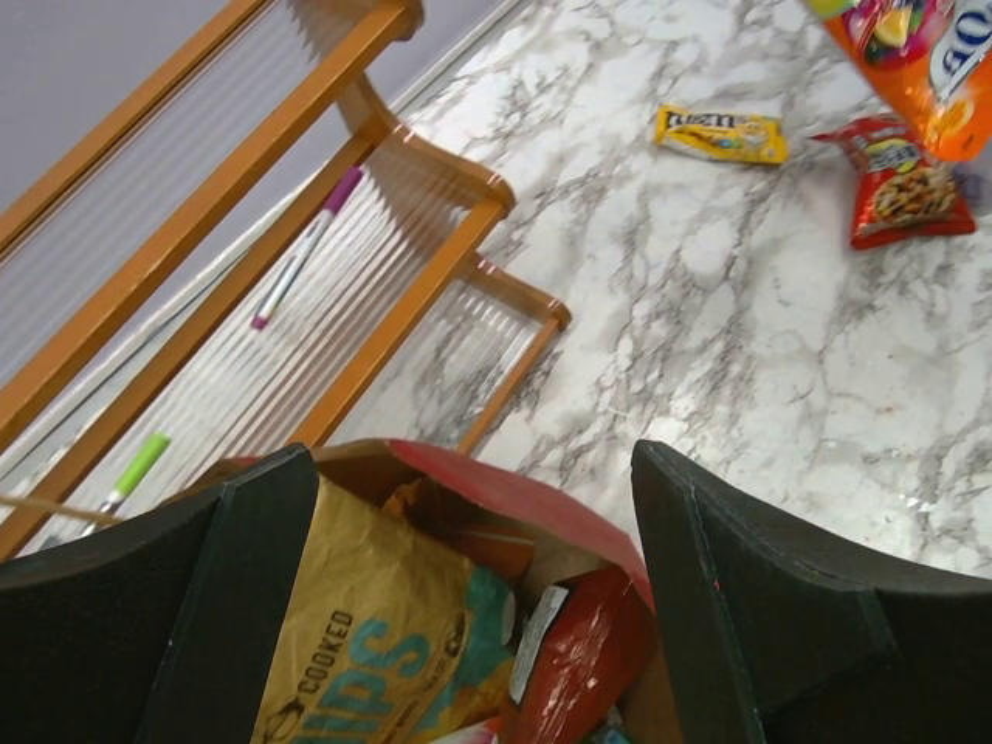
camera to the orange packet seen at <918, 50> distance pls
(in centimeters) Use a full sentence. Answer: From the viewpoint of this photo, the orange packet seen at <918, 50> is 31.2cm away.
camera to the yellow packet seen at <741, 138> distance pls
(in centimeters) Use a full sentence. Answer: From the viewpoint of this photo, the yellow packet seen at <741, 138> is 58.5cm away.
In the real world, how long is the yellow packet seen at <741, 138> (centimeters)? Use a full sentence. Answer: The object referred to as the yellow packet seen at <741, 138> is roughly 12.5cm long.
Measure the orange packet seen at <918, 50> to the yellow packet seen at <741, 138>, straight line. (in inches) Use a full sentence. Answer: From the orange packet seen at <918, 50> to the yellow packet seen at <741, 138> it is 11.1in.
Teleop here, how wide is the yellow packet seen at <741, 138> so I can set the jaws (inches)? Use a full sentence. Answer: Measured across, the yellow packet seen at <741, 138> comes to 1.9in.
